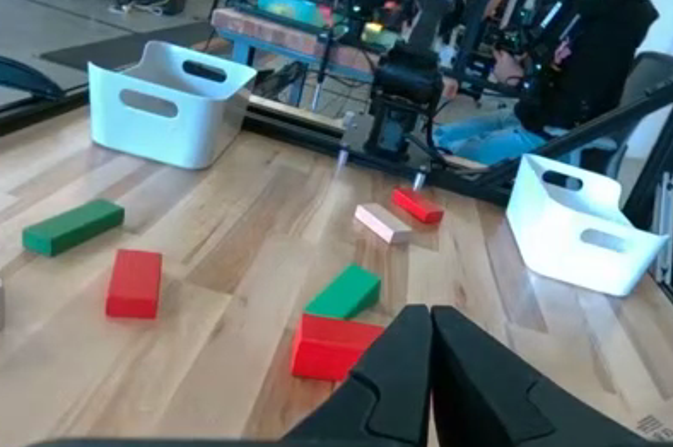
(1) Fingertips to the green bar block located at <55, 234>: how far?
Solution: 376mm
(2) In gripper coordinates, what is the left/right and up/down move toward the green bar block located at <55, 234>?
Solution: left by 248mm, down by 76mm
